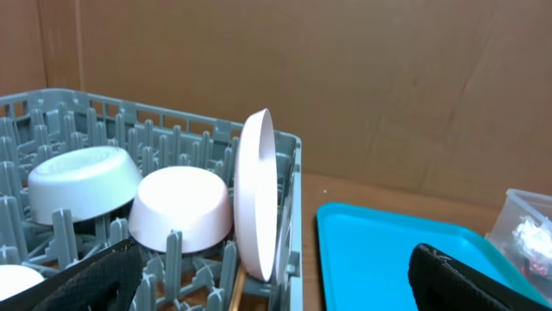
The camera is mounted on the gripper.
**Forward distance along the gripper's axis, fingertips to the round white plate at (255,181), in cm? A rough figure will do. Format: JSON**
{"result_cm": 13}

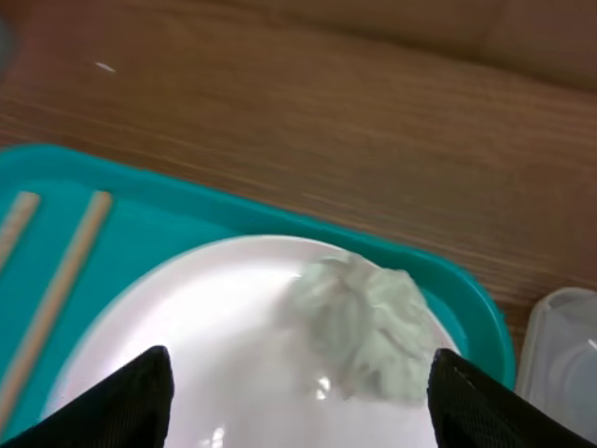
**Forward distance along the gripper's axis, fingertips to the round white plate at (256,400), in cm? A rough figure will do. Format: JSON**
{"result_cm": 6}

